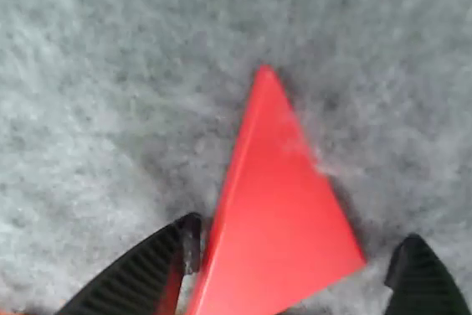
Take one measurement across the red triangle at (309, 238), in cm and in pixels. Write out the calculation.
True size: about 4.5 cm
Opposite edges: (216, 212), (360, 253)
Size in the image = sqrt((360 - 216)^2 + (253 - 212)^2) = 150 px
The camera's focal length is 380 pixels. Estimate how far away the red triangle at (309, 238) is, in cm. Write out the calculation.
Depth = focal length * true size / size in the image = 380 * 4.5 / 150 = 11.4 cm
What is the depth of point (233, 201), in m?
0.101
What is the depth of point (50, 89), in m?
0.096
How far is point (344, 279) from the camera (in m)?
0.125
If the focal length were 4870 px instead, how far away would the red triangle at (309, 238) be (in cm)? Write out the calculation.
Depth = focal length * true size / size in the image = 4870 * 4.5 / 150 = 146.1 cm
